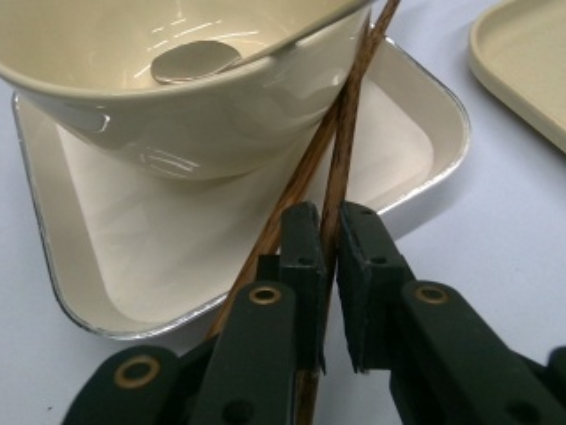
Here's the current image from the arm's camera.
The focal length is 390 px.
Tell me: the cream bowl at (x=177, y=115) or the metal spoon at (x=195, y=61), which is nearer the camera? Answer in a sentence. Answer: Of the cream bowl at (x=177, y=115) and the metal spoon at (x=195, y=61), the shallower in depth is the cream bowl.
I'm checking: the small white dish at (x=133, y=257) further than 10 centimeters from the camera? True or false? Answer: True
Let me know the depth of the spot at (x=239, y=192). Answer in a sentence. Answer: The depth of the spot at (x=239, y=192) is 14.6 centimeters.
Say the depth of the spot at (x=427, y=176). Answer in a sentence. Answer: In this image, the depth of the spot at (x=427, y=176) is roughly 14.3 centimeters.
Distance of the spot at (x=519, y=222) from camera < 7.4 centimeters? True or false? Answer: False
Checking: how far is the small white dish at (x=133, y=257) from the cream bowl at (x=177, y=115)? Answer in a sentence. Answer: The small white dish at (x=133, y=257) and the cream bowl at (x=177, y=115) are 6.7 centimeters apart.
